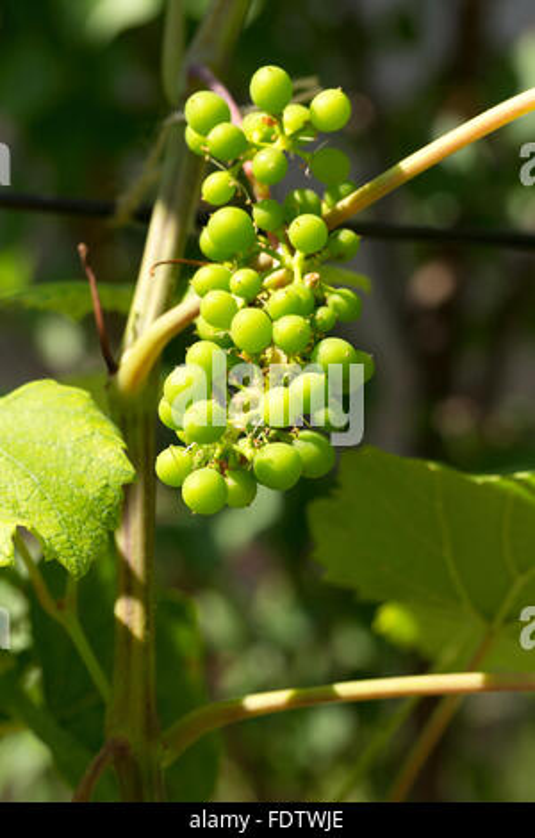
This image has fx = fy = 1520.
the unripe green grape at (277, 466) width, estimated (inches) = 0.4
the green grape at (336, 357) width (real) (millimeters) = 11
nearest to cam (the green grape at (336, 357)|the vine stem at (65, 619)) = green grape
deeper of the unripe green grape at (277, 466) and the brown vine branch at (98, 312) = brown vine branch
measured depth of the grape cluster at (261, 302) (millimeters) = 353
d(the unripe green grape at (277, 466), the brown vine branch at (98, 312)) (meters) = 0.089
